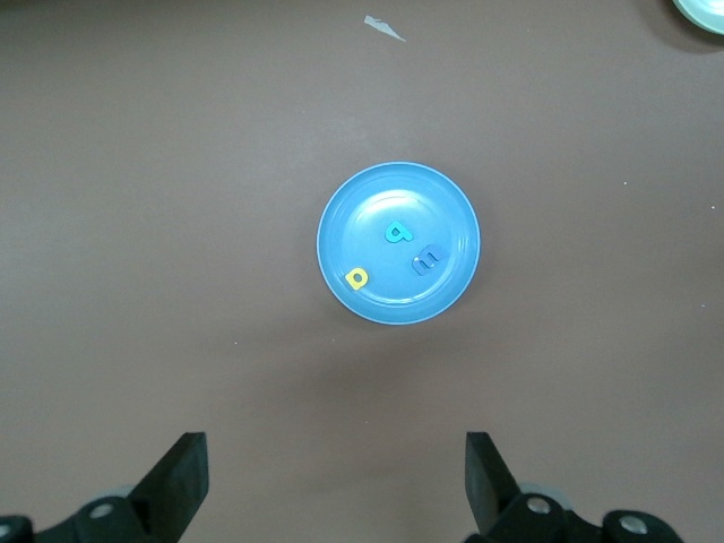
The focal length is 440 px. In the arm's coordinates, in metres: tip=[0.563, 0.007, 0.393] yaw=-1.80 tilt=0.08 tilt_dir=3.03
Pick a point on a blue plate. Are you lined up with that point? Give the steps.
Blue plate: at (398, 236)
Going straight down, the gripper lands at: (354, 274)
Offset right in the picture ≈ 0.056 m
Offset up in the picture ≈ 0.047 m
Picture right, in the arm's axes = (cos(yaw), sin(yaw)) = (cos(-1.80), sin(-1.80)) = (-0.227, -0.974)
Picture up, in the arm's axes = (-sin(yaw), cos(yaw)) = (0.974, -0.227)
Move = offset right · picture right + offset up · picture up = 0.056 · (-0.227, -0.974) + 0.047 · (0.974, -0.227) = (0.033, -0.065) m
Target = tip + move = (0.563, 0.007) + (0.033, -0.065) = (0.596, -0.058) m
Distance to move = √(0.033² + (-0.065)²) = 0.073 m
Lined up (within 0.02 m)? 0.073 ≥ 0.02, so no
